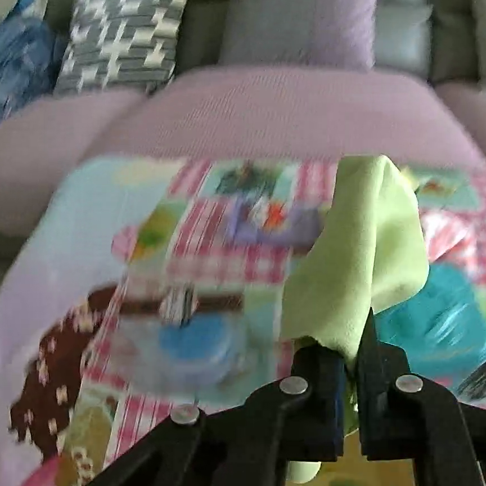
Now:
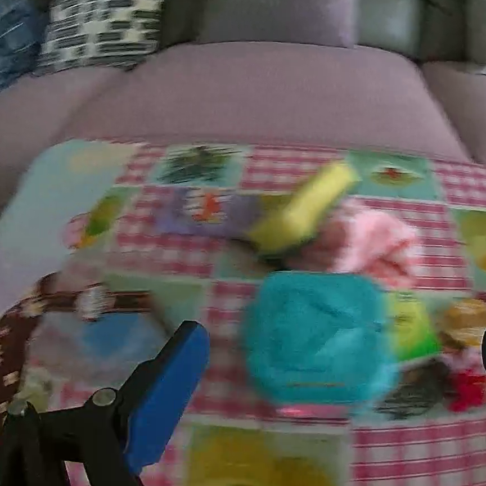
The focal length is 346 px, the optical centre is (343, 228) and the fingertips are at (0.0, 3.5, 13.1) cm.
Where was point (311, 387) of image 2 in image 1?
[436, 360]
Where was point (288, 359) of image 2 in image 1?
[415, 339]
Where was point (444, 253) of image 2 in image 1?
out of view
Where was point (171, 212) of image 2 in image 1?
[231, 223]
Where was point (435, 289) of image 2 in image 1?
out of view
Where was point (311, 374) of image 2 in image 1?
[434, 351]
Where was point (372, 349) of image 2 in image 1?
[478, 326]
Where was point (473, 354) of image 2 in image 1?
out of view
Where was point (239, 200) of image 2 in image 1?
[297, 211]
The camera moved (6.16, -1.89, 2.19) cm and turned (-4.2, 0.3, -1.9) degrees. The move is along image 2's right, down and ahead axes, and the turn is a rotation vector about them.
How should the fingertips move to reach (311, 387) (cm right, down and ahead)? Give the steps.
Same point in image 1: (436, 360)
Lens distortion: too large to triangulate
Depth by eye ≈ 16.2 cm
Right of the camera ≈ -1.6 cm
Down from the camera ≈ 8.0 cm
From the fingertips = (right, down, depth) − fingertips = (-1.6, 8.0, 16.2) − (0.0, 3.5, 13.1) = (-1.6, 4.5, 3.1) cm
Between the fingers? no
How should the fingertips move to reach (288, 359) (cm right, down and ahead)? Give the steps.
Same point in image 1: (415, 339)
Lens distortion: small
With the camera's turn undone = (415, 339) rotated by (4.2, -0.3, 1.9) degrees = (408, 314)
Disparity in x = 408 − 288 = 120 px
Pixels from centre = 408 − 343 = 65 px
Depth = (focal length × move right − pixels from centre × move ahead) ÷ disparity = (346 × 6.16 − 65 × 2.19) ÷ 120 = (2131.36 − 142.35) ÷ 120 = 1989.01 ÷ 120 = 16.6 cm
Right of the camera ≈ -2.8 cm
Down from the camera ≈ 6.7 cm
From the fingertips = (right, down, depth) − fingertips = (-2.8, 6.7, 16.6) − (0.0, 3.5, 13.1) = (-2.8, 3.2, 3.5) cm
Between the fingers? no
